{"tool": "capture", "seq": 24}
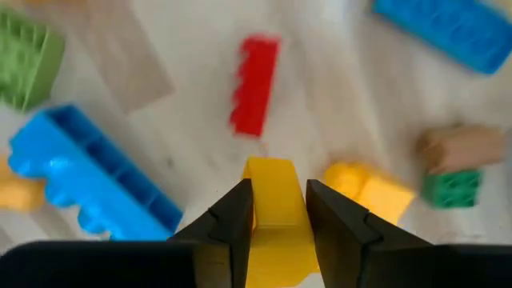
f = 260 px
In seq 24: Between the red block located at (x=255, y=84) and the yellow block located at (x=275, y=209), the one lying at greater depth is the red block.
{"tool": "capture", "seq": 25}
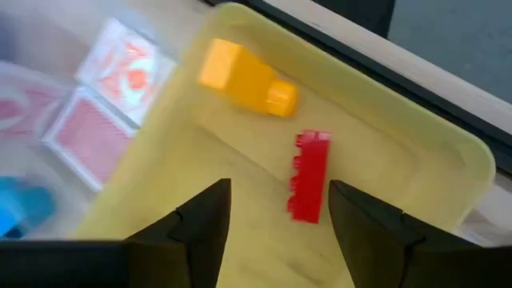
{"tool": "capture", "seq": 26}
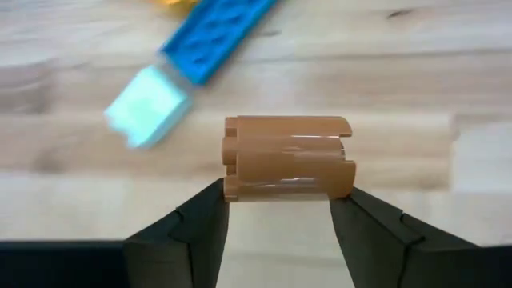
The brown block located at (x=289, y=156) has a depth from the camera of 3.3in.
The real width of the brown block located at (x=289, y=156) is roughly 1.6in.
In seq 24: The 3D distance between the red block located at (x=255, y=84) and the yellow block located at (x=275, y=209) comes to 3.8in.
